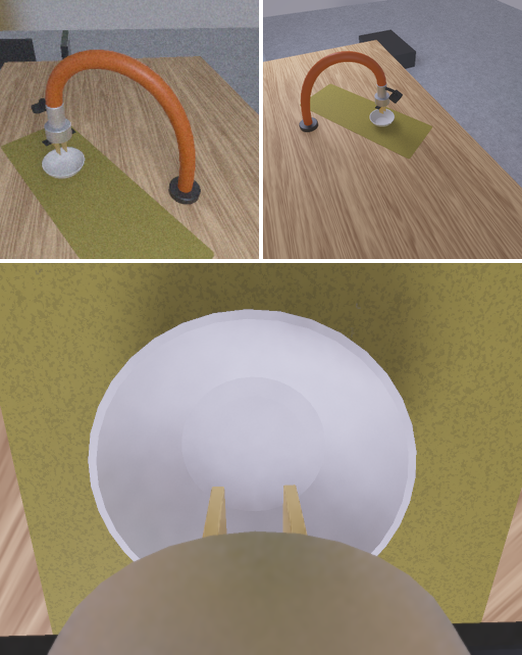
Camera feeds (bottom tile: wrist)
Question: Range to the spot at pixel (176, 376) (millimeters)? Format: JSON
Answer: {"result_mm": 168}

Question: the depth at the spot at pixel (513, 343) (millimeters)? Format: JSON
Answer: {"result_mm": 179}

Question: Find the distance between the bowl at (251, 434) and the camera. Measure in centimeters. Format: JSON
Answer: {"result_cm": 19.0}

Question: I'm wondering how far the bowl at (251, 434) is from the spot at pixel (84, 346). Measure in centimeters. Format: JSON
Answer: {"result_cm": 8.2}

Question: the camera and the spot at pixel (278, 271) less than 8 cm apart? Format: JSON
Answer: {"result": false}

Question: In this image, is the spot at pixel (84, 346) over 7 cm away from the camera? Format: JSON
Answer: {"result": true}

